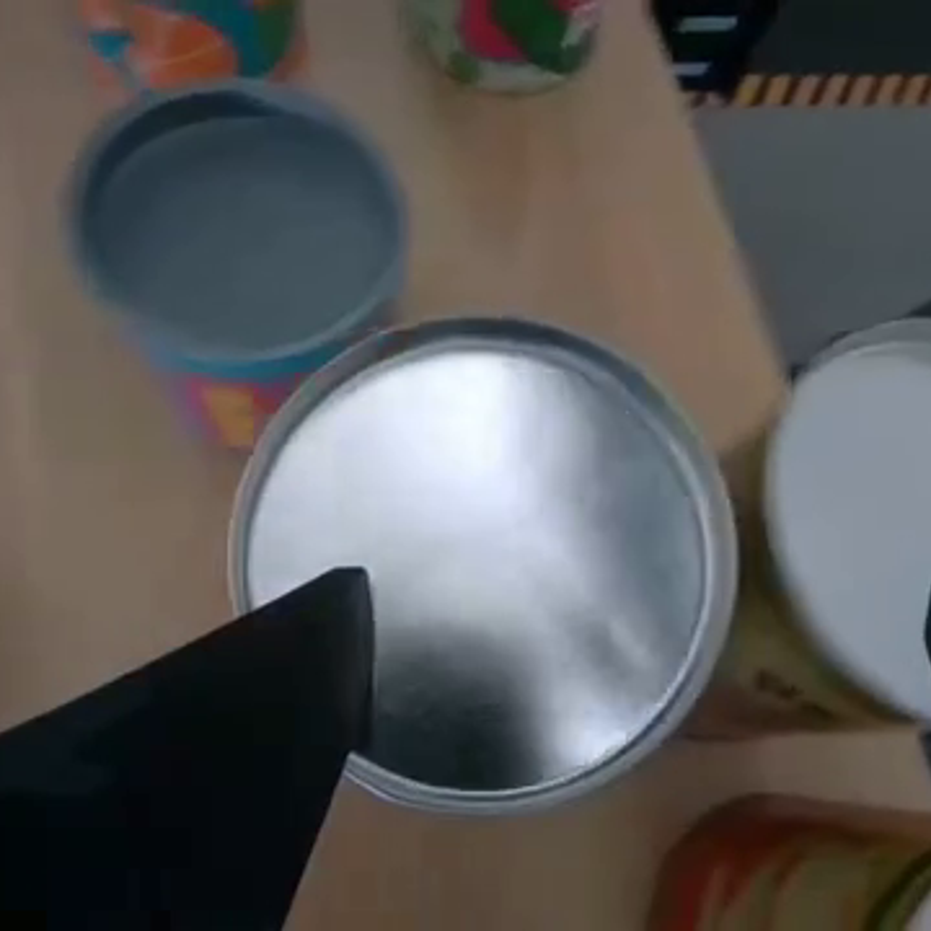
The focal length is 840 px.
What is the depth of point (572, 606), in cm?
12.1
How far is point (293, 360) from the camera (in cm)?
17.0
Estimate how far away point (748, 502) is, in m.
0.141
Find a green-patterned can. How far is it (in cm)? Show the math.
Pixel: (513, 47)
Edge pixels: (425, 46), (590, 46)
Span in pixels = 590 - 425 = 165 px
Actual span ≈ 4.9 cm
Distance = focal length · actual span / span in pixels = 840 · 4.9 / 165 = 24.9 cm
